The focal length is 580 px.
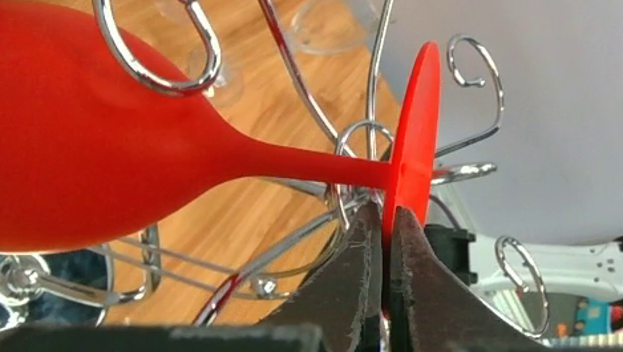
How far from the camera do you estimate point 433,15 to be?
0.817 metres

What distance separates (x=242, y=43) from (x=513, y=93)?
0.415m

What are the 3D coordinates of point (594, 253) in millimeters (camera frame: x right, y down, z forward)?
(330, 91, 635)

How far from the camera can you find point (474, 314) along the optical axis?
79 millimetres

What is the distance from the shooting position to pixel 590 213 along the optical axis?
2.858 ft

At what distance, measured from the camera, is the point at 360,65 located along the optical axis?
2.763ft

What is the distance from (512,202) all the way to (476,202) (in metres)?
0.062

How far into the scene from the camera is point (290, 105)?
0.701m

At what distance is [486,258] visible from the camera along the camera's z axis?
62.7cm

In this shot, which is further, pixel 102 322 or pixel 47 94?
pixel 102 322

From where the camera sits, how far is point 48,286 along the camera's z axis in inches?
15.89

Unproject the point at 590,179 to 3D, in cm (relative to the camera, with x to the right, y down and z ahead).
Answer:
(43.1, 0.7, 84.0)

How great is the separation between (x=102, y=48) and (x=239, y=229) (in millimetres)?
444

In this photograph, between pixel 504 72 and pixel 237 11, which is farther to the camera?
pixel 504 72

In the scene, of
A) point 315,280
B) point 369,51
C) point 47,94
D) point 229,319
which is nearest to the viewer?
point 315,280

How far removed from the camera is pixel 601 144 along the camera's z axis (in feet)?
2.632

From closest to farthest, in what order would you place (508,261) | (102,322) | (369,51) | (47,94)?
1. (47,94)
2. (102,322)
3. (508,261)
4. (369,51)

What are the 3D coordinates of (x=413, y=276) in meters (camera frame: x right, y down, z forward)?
(0.017, 0.017, 0.095)

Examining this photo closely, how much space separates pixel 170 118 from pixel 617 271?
617 mm

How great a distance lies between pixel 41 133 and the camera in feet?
0.503

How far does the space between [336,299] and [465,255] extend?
1.860 feet

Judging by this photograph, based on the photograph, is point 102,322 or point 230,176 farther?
point 102,322

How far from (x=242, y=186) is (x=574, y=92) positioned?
0.496 meters
